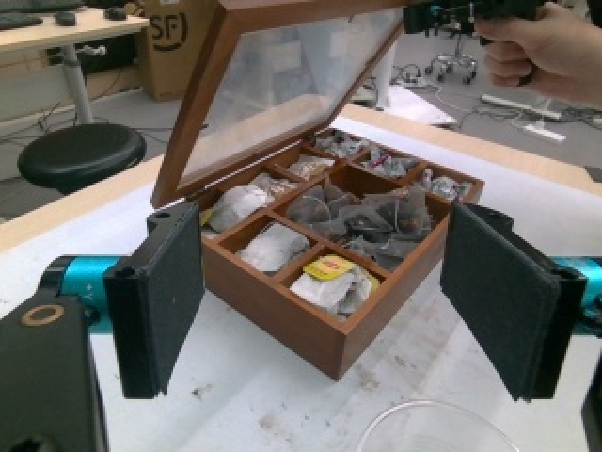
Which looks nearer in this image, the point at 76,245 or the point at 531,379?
the point at 531,379

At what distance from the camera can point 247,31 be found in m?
0.229

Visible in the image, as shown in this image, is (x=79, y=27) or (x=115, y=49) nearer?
(x=79, y=27)

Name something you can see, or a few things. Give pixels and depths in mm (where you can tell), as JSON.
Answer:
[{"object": "clear glass cup", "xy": [437, 426]}, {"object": "box", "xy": [294, 330], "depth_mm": 285}]

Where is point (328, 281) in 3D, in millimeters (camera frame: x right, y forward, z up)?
(19, 284, -39)

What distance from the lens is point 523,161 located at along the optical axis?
60.8 centimetres

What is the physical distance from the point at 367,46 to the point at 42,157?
0.922m

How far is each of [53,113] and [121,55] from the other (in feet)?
1.724

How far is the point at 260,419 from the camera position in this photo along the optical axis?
257 mm

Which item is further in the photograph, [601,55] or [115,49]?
[115,49]

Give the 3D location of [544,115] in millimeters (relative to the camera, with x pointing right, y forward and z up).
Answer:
(1448, 2463, 655)

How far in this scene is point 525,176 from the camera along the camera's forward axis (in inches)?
21.53

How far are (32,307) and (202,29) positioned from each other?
2667mm

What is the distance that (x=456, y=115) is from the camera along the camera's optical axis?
244.3 cm

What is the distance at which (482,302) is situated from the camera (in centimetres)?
9.3

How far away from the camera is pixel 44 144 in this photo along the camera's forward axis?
3.427ft

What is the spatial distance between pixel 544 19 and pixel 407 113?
1956 millimetres

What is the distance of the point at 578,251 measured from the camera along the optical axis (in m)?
0.421
